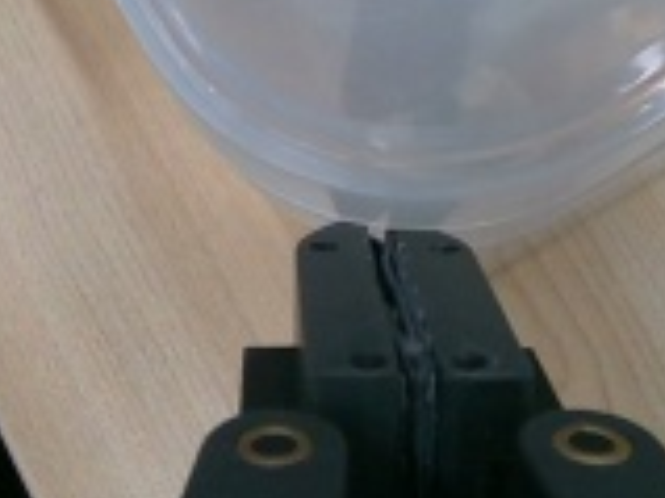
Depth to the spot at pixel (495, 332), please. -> About 8.7 cm
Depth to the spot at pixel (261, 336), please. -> About 20.6 cm
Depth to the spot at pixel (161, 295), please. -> About 21.0 cm
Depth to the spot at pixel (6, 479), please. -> About 24.6 cm
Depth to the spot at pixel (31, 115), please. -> About 22.1 cm
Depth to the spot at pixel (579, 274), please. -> About 20.2 cm
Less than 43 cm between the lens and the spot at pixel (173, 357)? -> Yes
